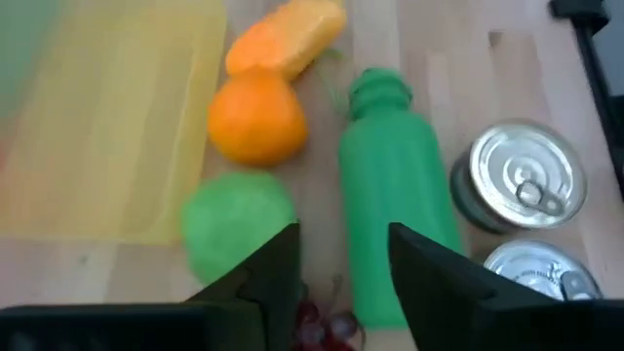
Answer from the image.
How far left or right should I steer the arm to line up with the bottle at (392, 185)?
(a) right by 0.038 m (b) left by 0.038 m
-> a
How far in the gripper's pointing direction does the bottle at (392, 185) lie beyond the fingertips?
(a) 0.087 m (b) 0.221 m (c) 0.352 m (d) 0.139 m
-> a
